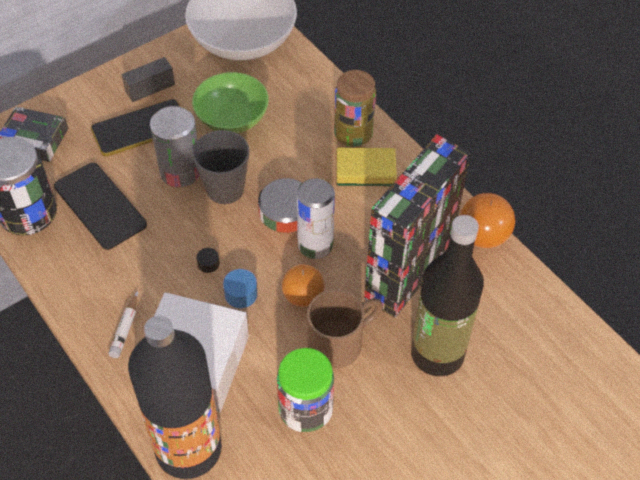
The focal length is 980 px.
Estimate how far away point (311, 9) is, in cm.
275.2
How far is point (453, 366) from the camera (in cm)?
134.1
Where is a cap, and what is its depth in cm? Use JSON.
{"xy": [208, 260], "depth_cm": 144.3}
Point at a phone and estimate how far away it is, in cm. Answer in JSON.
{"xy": [127, 129], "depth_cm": 160.4}
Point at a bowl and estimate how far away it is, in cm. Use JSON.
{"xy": [240, 26], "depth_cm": 175.3}
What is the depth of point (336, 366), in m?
1.359
